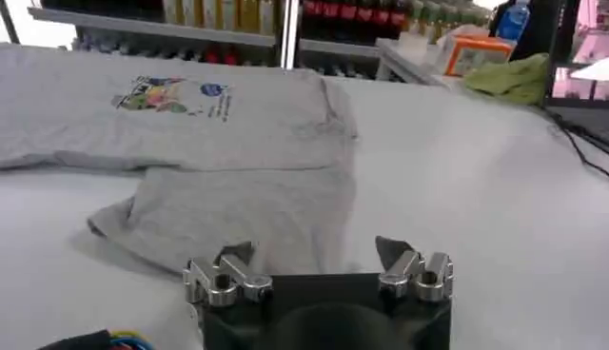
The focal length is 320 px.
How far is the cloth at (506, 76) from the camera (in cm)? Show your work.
Actual size ≈ 8.4 cm
Opposite edges: (504, 63), (511, 101)
Size in pixels = √((511 − 504)² + (101 − 63)²) = 39 px
Depth = focal length × actual size / size in pixels = 320 × 8.4 / 39 = 68.9 cm
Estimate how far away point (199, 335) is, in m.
0.178
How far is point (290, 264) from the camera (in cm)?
22.7
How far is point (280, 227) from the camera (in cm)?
25.5
